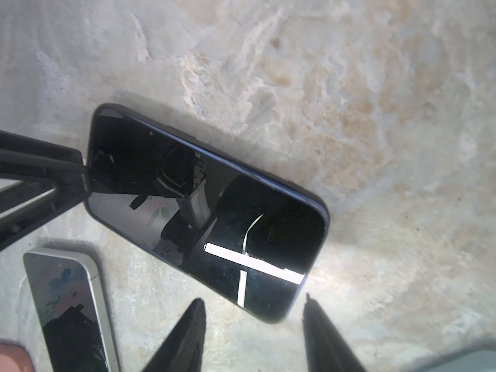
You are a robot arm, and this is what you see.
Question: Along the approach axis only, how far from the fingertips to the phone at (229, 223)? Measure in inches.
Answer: Roughly 1.7 in.

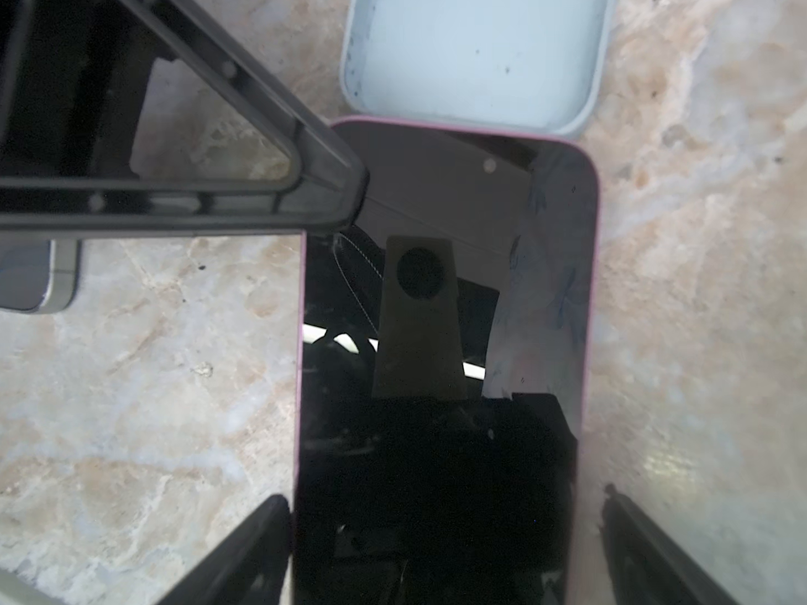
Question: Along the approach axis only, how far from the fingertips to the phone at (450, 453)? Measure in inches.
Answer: Roughly 0.4 in.

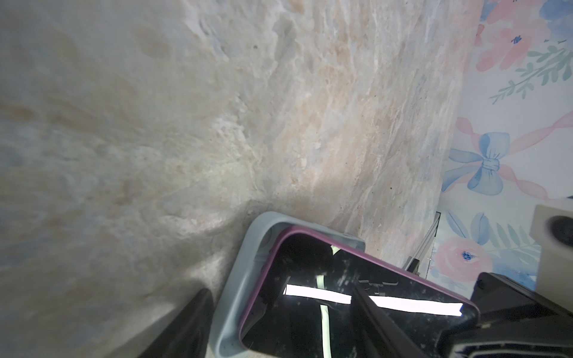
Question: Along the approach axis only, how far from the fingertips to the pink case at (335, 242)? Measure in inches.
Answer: Roughly 0.8 in.

